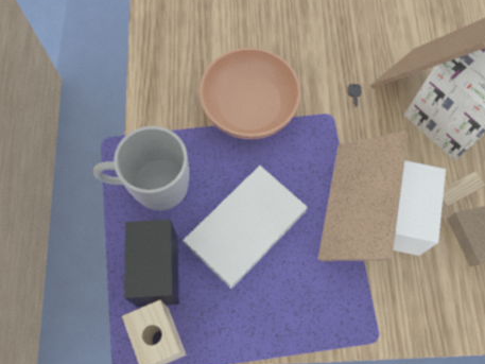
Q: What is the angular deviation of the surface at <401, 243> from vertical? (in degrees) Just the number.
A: 0
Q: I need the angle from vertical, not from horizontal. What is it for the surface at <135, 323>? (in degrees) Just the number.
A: 90
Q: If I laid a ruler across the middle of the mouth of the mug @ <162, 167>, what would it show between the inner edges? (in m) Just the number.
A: 0.084
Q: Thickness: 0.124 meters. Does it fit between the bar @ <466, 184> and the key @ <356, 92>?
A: Yes.
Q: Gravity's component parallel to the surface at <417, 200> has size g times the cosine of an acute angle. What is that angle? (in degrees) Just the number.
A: 90
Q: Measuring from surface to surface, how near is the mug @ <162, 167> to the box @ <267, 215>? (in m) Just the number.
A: 0.045
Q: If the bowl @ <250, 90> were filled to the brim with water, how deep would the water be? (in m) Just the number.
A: 0.032
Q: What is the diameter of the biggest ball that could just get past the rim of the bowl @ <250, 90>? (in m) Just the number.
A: 0.139
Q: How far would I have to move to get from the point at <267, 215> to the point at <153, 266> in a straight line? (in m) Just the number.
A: 0.174
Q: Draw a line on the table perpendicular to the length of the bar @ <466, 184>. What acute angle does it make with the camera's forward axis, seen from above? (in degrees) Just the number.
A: 29
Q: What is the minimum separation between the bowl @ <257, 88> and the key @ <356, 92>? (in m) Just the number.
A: 0.085
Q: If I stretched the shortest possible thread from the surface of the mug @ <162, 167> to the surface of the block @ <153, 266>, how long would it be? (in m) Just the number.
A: 0.032
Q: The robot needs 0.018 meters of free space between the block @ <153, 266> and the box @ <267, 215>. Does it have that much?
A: No.
